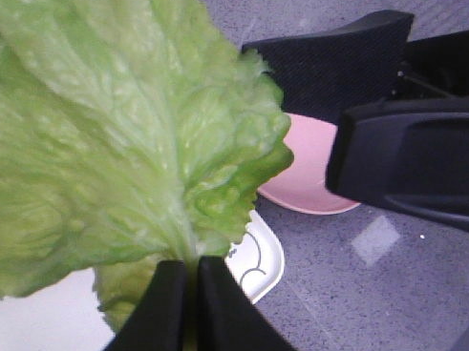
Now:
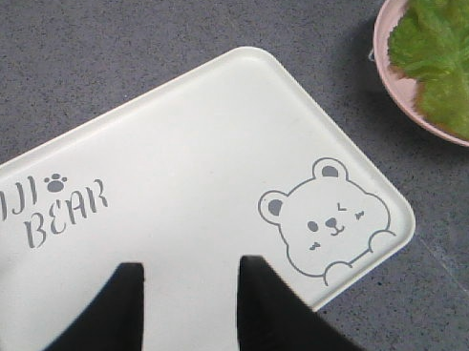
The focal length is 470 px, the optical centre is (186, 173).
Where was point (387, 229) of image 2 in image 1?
[258, 267]
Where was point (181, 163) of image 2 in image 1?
hidden
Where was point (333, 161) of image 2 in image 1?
hidden
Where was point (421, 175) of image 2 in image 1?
[290, 213]
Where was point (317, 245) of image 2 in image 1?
hidden
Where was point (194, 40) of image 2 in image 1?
hidden
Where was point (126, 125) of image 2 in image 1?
out of view
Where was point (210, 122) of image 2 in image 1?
hidden
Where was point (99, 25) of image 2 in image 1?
out of view
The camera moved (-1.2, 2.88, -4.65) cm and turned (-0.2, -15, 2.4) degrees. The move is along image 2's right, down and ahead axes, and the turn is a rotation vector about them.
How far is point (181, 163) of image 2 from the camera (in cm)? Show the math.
In image 1: hidden, so can't triangulate
Estimated depth ≈ 45.2 cm
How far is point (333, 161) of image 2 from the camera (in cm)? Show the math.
In image 1: hidden, so can't triangulate
Estimated depth ≈ 46.4 cm
